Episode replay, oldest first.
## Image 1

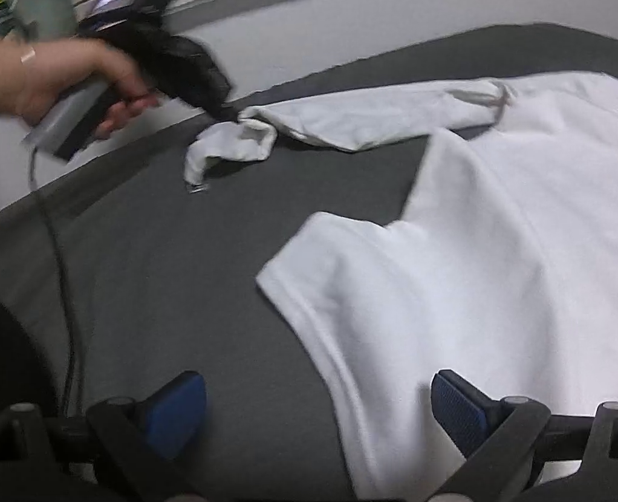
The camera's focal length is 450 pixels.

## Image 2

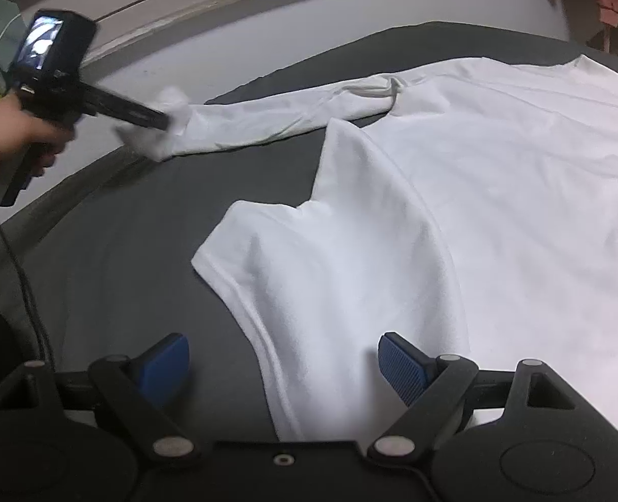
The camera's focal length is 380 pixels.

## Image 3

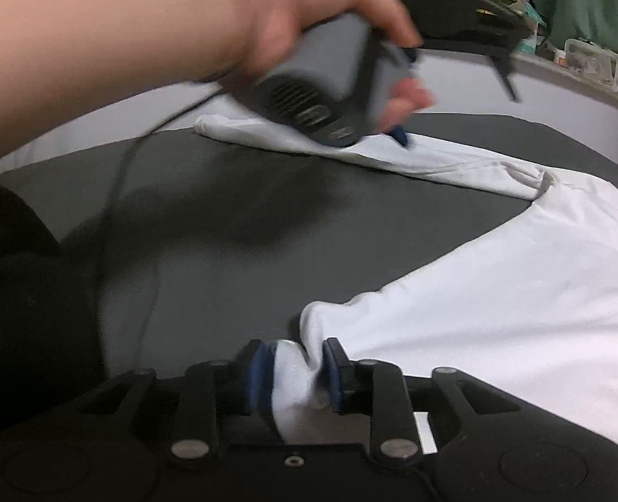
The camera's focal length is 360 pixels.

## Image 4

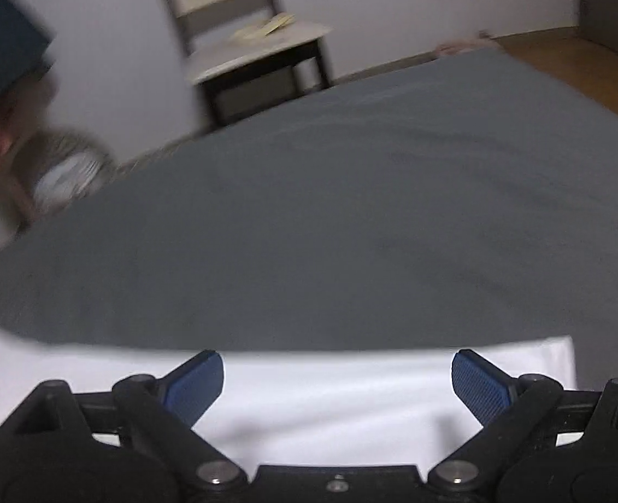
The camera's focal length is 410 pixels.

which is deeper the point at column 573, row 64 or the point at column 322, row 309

the point at column 573, row 64

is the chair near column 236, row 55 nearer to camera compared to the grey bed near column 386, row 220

no

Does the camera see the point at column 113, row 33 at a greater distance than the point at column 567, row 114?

yes

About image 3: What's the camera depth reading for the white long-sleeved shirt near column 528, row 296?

19 cm

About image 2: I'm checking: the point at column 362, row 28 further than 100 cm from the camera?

no

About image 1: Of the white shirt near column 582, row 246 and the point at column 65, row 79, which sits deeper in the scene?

the point at column 65, row 79

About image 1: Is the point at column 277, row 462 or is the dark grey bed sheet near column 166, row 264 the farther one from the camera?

the dark grey bed sheet near column 166, row 264

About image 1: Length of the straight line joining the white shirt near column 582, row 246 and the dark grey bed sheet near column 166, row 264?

25 cm

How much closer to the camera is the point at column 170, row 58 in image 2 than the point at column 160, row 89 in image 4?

99 cm

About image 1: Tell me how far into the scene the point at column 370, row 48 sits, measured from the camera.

57 cm

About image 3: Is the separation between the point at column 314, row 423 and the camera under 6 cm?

no

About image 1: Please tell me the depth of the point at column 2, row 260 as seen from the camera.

35 cm

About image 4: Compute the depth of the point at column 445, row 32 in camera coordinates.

164 cm

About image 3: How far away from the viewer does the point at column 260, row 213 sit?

26 cm

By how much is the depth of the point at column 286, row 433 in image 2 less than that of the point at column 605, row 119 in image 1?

14 cm

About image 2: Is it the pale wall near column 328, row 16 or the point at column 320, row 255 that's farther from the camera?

the pale wall near column 328, row 16

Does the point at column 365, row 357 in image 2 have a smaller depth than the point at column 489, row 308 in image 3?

yes

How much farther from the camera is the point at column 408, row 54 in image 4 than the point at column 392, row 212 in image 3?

139 cm

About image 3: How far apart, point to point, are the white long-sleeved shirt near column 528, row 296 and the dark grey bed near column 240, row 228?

20 cm

